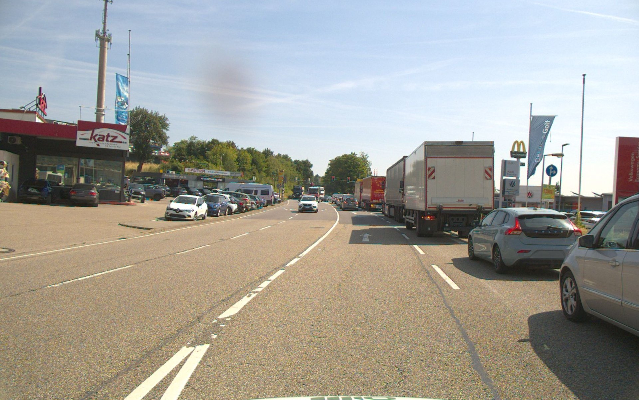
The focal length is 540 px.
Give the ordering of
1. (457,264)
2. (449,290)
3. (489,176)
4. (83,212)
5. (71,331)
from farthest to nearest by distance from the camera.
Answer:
(83,212) > (489,176) > (457,264) > (449,290) > (71,331)

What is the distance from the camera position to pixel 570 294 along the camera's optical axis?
7259 millimetres

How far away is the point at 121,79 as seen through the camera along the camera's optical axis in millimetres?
38328

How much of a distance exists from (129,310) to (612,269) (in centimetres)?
609

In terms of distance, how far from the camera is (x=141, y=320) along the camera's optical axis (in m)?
6.73

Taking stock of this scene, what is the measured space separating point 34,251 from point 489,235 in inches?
488

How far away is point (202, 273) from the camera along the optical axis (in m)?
10.9

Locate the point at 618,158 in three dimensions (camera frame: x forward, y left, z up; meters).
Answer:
(22.66, -12.37, 1.54)

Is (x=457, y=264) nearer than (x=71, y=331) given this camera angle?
No

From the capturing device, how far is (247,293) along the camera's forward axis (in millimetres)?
8703

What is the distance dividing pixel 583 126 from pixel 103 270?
24282mm

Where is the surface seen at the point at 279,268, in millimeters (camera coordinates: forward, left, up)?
(11859, 992, -1514)

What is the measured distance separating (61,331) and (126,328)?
0.70m

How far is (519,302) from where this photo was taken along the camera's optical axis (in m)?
8.23

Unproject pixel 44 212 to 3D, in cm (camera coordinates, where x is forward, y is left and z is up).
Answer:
(2736, 1428, -76)

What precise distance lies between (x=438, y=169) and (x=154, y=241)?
1074 centimetres

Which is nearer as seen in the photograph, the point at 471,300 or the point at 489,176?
the point at 471,300

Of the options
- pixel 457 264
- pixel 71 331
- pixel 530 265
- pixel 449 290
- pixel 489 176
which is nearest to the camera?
pixel 71 331

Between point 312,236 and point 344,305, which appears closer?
point 344,305

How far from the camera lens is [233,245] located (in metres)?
18.0

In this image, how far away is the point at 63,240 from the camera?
17943mm

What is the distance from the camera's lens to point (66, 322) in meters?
6.61

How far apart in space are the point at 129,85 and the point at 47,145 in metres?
6.90
